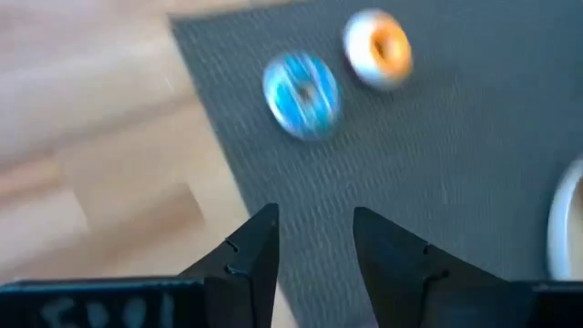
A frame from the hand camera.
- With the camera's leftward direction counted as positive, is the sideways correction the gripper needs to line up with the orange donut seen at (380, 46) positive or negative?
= negative
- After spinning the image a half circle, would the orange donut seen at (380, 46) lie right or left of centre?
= left
